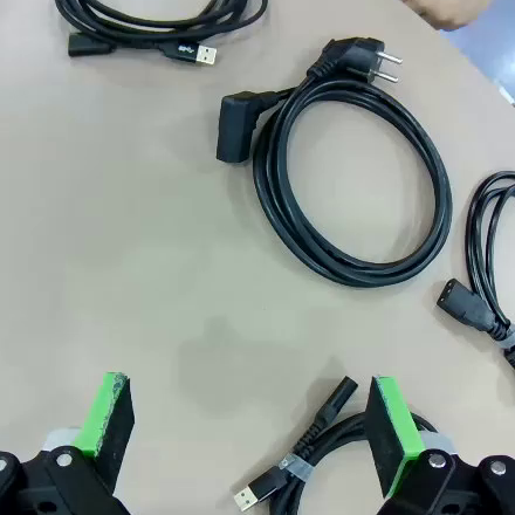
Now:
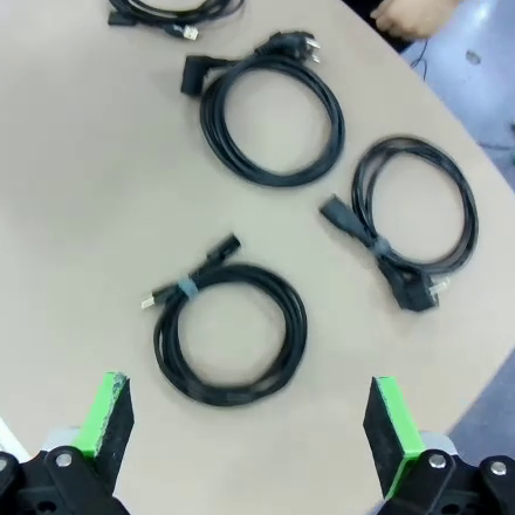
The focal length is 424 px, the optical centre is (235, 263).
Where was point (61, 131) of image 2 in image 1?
[32, 252]
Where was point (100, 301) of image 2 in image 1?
[168, 508]
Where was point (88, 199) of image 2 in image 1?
[107, 363]
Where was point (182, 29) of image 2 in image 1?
[191, 50]
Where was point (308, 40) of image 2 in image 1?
[379, 50]
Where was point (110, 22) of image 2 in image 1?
[73, 52]
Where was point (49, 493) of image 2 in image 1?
on the gripper
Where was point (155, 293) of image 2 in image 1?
[251, 482]
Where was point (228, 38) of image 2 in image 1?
[257, 55]
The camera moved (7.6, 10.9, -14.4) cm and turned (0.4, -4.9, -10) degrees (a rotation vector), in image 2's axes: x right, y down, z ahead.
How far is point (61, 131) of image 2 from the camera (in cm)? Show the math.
Match in image 1: (32, 252)
Lens distortion: too large to triangulate
Depth by eye ≈ 38.9 cm
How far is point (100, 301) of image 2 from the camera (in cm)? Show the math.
Match in image 1: (168, 508)
Lens distortion: too large to triangulate
Depth by eye ≈ 37.3 cm
